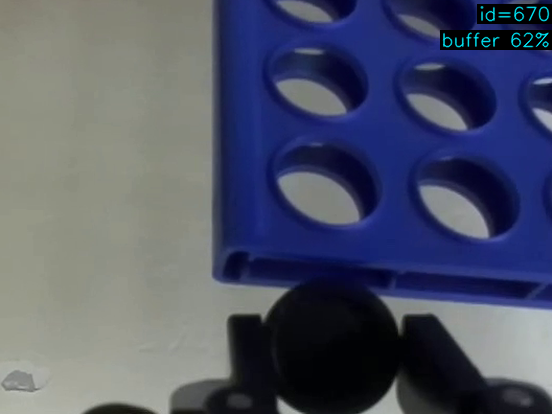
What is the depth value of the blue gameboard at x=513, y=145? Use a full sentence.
The blue gameboard at x=513, y=145 lies at roughly 18.5 centimeters from the camera.
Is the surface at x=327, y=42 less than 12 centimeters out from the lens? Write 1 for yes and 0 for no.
0
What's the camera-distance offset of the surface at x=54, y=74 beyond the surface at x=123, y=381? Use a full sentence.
The front-to-back separation from the surface at x=123, y=381 back to the surface at x=54, y=74 is 6.4 centimeters.
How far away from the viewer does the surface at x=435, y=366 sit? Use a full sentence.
The surface at x=435, y=366 lies at roughly 14.7 centimeters from the camera.
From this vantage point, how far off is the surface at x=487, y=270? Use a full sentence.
The camera's distance to the surface at x=487, y=270 comes out to 16.5 centimeters.
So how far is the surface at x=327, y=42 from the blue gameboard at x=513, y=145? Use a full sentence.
The segment joining the surface at x=327, y=42 and the blue gameboard at x=513, y=145 has a length of 5.0 centimeters.
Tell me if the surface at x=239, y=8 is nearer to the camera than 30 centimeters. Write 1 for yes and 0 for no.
1
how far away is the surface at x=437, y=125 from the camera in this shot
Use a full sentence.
The estimated depth of the surface at x=437, y=125 from the camera is 18.3 centimeters.
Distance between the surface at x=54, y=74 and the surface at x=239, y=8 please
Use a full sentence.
The distance separating the surface at x=54, y=74 and the surface at x=239, y=8 is roughly 19.8 centimeters.
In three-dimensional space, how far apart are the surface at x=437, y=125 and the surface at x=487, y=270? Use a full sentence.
Measured in 3D, the distance from the surface at x=437, y=125 to the surface at x=487, y=270 is 3.8 centimeters.
